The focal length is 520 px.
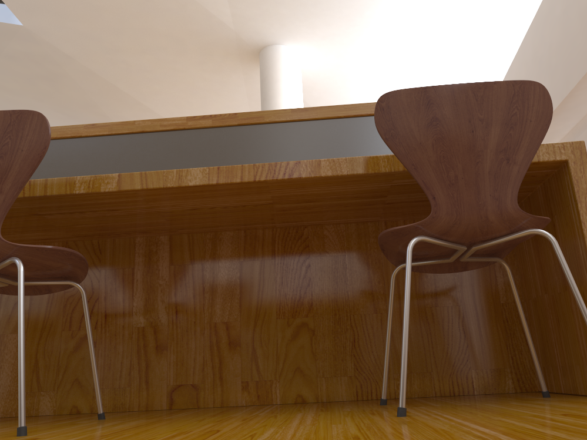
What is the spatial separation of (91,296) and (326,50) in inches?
164

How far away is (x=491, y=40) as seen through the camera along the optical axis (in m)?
4.28

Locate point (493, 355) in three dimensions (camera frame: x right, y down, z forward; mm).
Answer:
(610, 413, 1590)

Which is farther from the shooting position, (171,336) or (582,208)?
(171,336)

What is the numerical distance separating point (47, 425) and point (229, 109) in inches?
228

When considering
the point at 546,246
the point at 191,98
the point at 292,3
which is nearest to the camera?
the point at 546,246

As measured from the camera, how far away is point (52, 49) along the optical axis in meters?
5.63

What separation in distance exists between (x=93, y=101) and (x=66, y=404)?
595 centimetres

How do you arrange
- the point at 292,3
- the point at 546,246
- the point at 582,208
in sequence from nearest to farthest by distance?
the point at 582,208, the point at 546,246, the point at 292,3

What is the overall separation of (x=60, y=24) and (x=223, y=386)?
481 cm

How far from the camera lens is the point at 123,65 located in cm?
584

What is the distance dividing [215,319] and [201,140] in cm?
66

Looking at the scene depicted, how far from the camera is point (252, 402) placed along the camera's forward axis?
160 cm

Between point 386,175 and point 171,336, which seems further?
point 171,336

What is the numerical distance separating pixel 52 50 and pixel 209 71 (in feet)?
5.56

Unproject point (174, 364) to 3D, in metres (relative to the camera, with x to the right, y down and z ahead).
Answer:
(-0.37, 0.46, 1.65)

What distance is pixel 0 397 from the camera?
165 centimetres

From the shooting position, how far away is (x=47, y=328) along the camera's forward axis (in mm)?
1704

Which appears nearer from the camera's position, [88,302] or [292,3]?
[88,302]

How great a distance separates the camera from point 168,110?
22.4ft

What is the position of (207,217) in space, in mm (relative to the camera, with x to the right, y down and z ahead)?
(-263, -9, 1585)

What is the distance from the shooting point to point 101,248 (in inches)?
69.7

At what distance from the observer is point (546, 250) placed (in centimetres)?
144
